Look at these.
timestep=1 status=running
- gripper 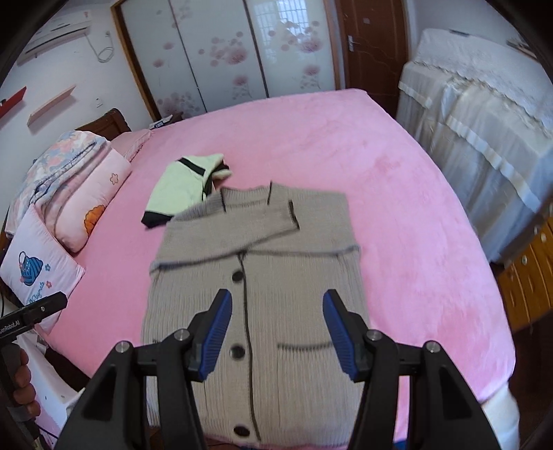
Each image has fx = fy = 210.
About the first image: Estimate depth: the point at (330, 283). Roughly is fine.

40 centimeters

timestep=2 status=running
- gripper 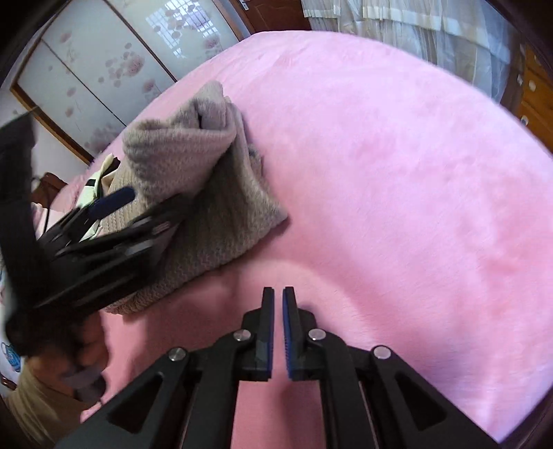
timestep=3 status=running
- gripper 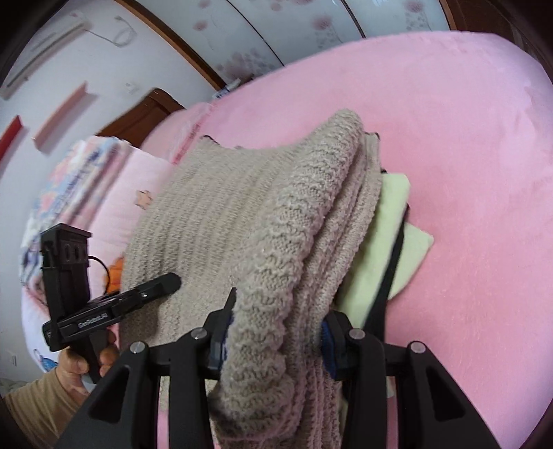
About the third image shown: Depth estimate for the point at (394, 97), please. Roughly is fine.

29 centimeters

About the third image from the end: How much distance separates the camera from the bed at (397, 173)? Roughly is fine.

56 centimeters

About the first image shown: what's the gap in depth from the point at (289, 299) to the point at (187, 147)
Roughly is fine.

61 centimeters

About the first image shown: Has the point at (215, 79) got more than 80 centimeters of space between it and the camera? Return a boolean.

true

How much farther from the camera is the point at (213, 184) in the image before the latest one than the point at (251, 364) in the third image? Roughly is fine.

13 centimeters

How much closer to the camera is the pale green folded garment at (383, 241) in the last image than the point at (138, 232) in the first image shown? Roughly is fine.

50 centimeters

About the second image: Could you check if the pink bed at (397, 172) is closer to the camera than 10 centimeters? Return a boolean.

false

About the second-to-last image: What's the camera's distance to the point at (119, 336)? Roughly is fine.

20 centimeters

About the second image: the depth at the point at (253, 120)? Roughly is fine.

26 centimeters

